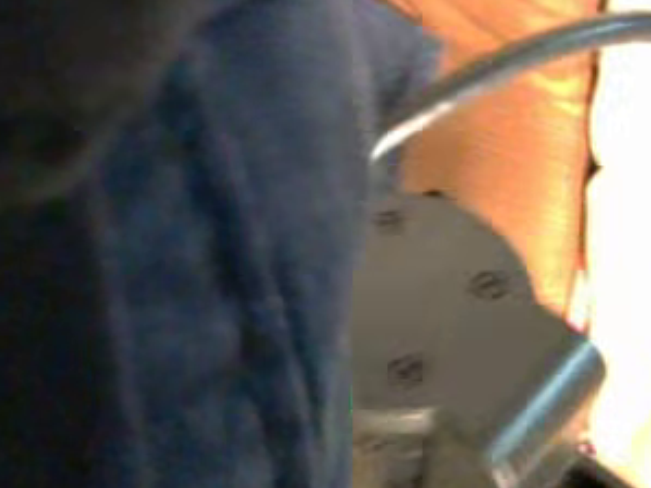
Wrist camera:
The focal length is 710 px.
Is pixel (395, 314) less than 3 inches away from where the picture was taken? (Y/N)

N

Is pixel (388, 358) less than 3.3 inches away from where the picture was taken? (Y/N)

N

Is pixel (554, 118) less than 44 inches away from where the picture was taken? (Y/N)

Y

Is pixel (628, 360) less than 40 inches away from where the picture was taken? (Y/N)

Y

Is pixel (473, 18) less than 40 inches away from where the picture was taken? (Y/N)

Y

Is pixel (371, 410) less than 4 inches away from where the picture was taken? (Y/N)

N

